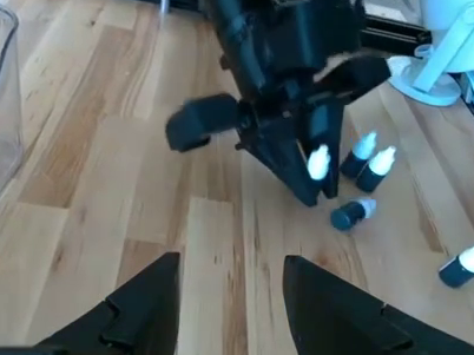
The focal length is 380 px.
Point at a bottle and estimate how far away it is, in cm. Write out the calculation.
Location: (375, 170)
Edges: (361, 189), (393, 148)
Size in the image = sqrt((393 - 361)**2 + (189 - 148)**2) = 52 px
Physical size ~ 4.5 cm
Distance from the camera = focal length * physical size / size in the image = 380 * 4.5 / 52 = 32.9 cm
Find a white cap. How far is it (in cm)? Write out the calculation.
Location: (317, 164)
Edges: (319, 146), (319, 179)
Size in the image = 179 - 146 = 33 px
Physical size ~ 2.6 cm
Distance from the camera = focal length * physical size / size in the image = 380 * 2.6 / 33 = 29.9 cm
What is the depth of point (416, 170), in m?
0.40
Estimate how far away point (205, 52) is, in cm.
47.2
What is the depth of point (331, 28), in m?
0.24
